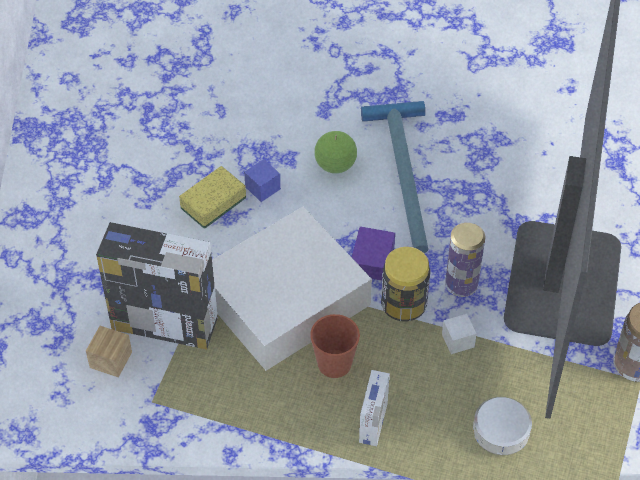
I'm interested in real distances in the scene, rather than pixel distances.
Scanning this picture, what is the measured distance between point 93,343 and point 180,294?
0.551 ft

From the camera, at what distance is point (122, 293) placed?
223.1 cm

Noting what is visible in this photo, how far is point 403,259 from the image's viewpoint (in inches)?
89.34

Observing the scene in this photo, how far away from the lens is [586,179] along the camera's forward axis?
2.095 meters

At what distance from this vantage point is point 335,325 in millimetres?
2258

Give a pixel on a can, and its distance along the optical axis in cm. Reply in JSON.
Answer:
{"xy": [465, 259], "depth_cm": 227.7}

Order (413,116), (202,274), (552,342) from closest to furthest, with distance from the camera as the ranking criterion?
1. (202,274)
2. (552,342)
3. (413,116)

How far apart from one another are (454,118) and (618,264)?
0.405m

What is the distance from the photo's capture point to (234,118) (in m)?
2.588

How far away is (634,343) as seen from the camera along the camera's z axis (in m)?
2.190

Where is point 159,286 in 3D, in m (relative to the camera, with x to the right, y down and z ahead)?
(-0.238, 0.069, 2.191)

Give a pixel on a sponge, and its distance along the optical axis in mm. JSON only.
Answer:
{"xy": [212, 197], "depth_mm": 2441}

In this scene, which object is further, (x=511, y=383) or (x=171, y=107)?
(x=171, y=107)

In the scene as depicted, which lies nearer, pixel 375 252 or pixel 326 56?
pixel 375 252

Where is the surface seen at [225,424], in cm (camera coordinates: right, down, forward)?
(-14.2, 27.7, 222.4)

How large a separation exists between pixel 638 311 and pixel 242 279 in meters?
0.602

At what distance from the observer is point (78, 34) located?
8.891ft

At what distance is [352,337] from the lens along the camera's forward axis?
2.253 metres

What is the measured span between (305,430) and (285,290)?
8.64 inches
